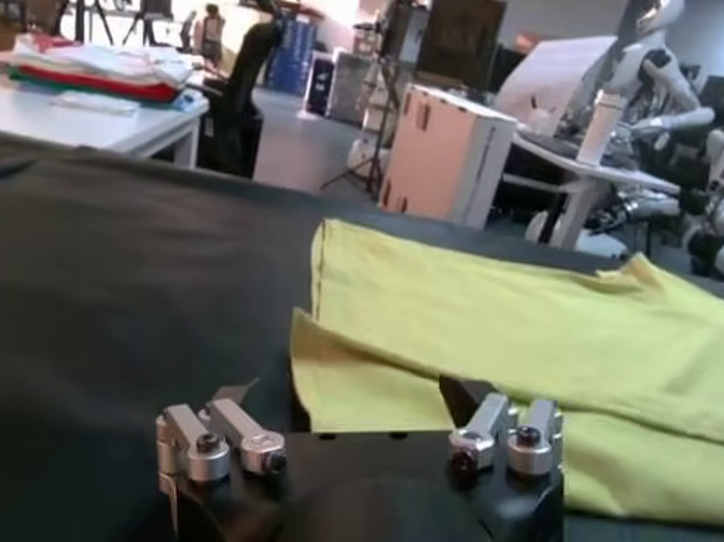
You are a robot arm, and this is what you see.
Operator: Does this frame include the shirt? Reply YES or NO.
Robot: YES
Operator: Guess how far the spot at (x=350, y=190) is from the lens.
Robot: about 137.2 in
